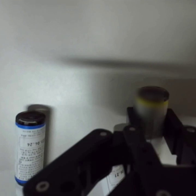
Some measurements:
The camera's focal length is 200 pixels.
the spot at x=122, y=145/the spot at x=47, y=46 closer to camera: The spot at x=122, y=145
depth of the bottle at x=152, y=110: 5.5 in
3D dist the bottle at x=152, y=110 to the spot at x=122, y=145: 1.5 in
